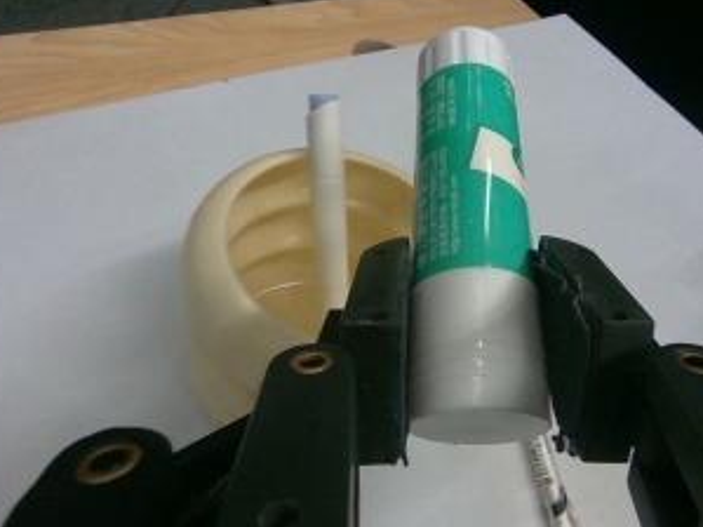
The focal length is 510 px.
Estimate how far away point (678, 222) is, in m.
0.412
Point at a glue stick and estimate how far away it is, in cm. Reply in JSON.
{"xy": [476, 349], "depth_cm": 8.5}
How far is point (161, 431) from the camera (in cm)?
20.9
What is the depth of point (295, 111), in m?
0.338
